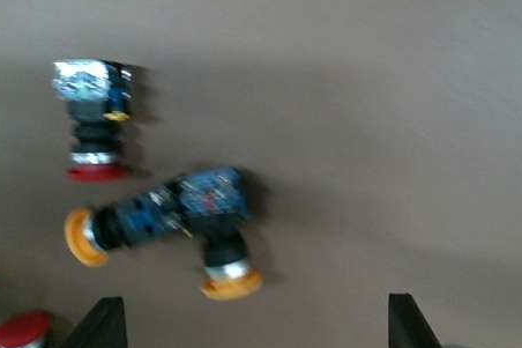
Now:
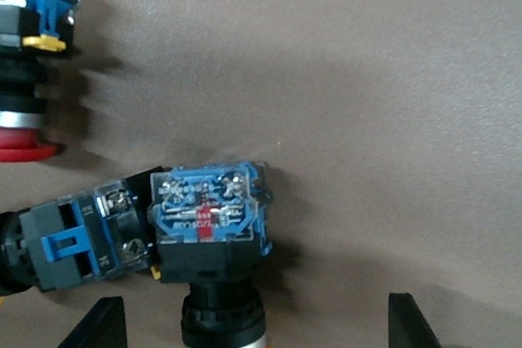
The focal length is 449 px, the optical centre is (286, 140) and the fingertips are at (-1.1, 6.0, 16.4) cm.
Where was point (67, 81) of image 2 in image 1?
[128, 131]
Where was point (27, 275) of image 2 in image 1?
[122, 239]
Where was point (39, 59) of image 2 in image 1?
[114, 123]
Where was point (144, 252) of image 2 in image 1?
[180, 220]
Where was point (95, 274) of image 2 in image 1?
[155, 233]
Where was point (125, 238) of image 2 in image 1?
[169, 213]
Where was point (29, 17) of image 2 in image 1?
[108, 103]
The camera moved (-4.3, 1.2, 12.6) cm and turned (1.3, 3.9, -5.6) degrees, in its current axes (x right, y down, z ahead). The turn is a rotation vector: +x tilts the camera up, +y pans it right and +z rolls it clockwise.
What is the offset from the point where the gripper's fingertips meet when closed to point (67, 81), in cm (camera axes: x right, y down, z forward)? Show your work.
In image 1: (128, 131)
Lens distortion: small
Without the rotation = (128, 131) rotated by (-1.3, -3.9, 5.6) degrees = (94, 124)
Shift in y = 124 − 81 = 43 px
Pixels from centre = 124 − 140 = -16 px
Depth = (focal length × move down − pixels from centre × move ahead) ÷ shift = (449 × 1.2 − (-16) × 12.6) ÷ 43 = (538.8 − (-201.6)) ÷ 43 = 740.4 ÷ 43 = 17.2 cm
Right of the camera = (x − centre x) × depth ÷ focal length = (67 − 286) × 17.2 ÷ 449 = -8.4 cm
Down from the camera = (y − centre y) × depth ÷ focal length = (81 − 140) × 17.2 ÷ 449 = -2.3 cm
Offset = (right, down, depth) − fingertips = (-8.4, -2.3, 17.2) − (-1.1, 6.0, 16.4) = (-7.3, -8.3, 0.8) cm
Between the fingers? no
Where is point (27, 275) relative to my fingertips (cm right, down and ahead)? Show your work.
In image 1: (122, 239)
Lens distortion: small
Without the rotation = (122, 239) rotated by (-1.3, -3.9, 5.6) degrees = (76, 234)
Shift in x = 76 − 27 = 49 px
Pixels from centre = 76 − 286 = -210 px
Depth = (focal length × move right − pixels from centre × move ahead) ÷ shift = (449 × (-4.3) − (-210) × 12.6) ÷ 49 = (-1930.7 − (-2646)) ÷ 49 = 715.3 ÷ 49 = 14.6 cm
Right of the camera = (x − centre x) × depth ÷ focal length = (27 − 286) × 14.6 ÷ 449 = -8.4 cm
Down from the camera = (y − centre y) × depth ÷ focal length = (275 − 140) × 14.6 ÷ 449 = 4.4 cm
Offset = (right, down, depth) − fingertips = (-8.4, 4.4, 14.6) − (-1.1, 6.0, 16.4) = (-7.3, -1.6, -1.8) cm
Between the fingers? no
